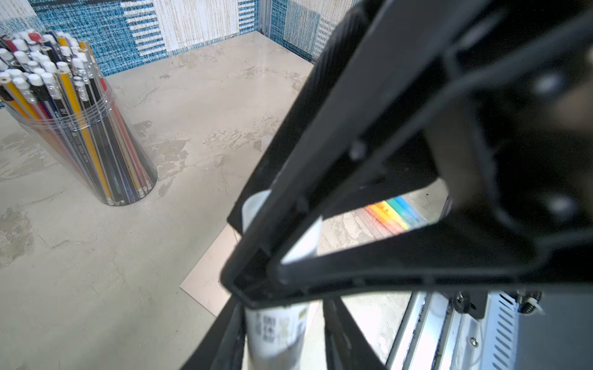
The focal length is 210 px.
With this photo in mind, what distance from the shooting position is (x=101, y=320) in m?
0.231

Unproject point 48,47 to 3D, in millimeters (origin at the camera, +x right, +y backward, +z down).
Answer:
(-206, -181, -108)

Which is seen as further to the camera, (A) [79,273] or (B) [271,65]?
(B) [271,65]

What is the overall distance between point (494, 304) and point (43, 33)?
61.3cm

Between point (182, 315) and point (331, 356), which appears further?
point (182, 315)

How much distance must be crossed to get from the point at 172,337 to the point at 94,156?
0.211 meters

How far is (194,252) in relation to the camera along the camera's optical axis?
284 millimetres

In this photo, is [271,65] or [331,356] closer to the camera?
[331,356]

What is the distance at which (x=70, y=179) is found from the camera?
1.042 ft

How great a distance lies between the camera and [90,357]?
0.213 meters

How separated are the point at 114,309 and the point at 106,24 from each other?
536 millimetres

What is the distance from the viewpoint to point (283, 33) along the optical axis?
2.374ft

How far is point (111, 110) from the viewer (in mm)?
230

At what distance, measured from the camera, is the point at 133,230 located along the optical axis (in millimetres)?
288

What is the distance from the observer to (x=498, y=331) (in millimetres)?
282

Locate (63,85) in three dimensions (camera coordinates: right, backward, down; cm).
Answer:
(-19.1, -17.9, -7.5)

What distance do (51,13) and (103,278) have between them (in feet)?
1.569
